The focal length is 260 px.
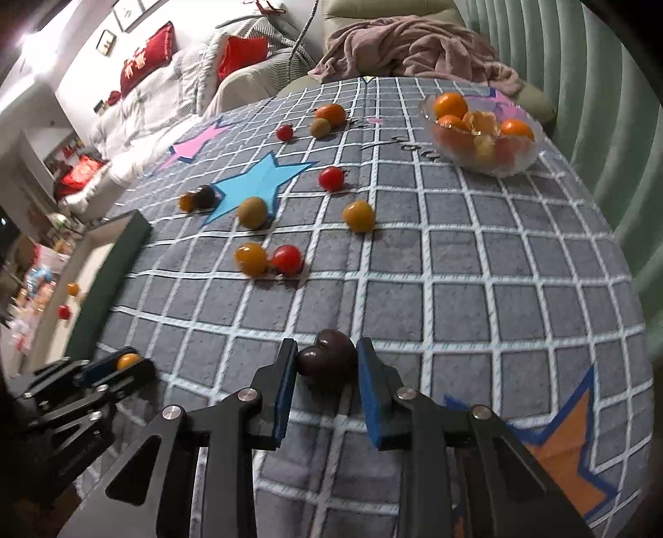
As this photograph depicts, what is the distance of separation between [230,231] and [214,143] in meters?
0.296

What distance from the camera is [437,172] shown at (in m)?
0.196

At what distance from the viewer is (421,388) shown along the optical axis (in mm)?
112

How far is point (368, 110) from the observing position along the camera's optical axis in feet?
0.995

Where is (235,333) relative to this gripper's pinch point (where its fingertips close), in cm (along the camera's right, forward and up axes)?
(-5.8, 2.5, 0.4)

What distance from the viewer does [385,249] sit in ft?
0.533

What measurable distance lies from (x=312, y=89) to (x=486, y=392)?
59.1cm

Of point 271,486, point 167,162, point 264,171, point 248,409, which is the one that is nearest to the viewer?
point 248,409

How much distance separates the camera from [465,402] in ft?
0.335

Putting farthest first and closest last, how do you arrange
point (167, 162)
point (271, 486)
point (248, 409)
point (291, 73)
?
point (291, 73), point (167, 162), point (271, 486), point (248, 409)

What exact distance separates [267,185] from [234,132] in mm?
245

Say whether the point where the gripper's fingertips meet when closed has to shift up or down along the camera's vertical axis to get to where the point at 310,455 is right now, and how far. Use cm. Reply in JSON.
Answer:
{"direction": "down", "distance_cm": 4.8}

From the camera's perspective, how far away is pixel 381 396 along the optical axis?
76 mm

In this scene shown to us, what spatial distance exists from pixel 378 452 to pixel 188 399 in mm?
119

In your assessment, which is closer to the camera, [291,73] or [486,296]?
[486,296]

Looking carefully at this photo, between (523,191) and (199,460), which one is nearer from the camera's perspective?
(199,460)

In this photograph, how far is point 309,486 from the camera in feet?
0.312

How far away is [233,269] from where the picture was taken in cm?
18.5

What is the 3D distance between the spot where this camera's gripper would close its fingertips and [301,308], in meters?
0.035

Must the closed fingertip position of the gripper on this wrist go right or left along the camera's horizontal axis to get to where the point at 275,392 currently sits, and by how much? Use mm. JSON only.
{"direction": "left", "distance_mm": 18}

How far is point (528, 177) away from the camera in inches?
6.78

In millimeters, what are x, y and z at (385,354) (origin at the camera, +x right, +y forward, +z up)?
(31, 126, -37)

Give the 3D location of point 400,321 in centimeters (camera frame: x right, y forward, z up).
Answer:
(4.1, 13.4, -2.1)

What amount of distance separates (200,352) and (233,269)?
2.67 inches

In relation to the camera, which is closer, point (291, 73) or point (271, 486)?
point (271, 486)

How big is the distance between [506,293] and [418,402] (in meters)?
0.102

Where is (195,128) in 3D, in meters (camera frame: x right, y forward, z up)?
(-0.334, 0.506, 0.398)
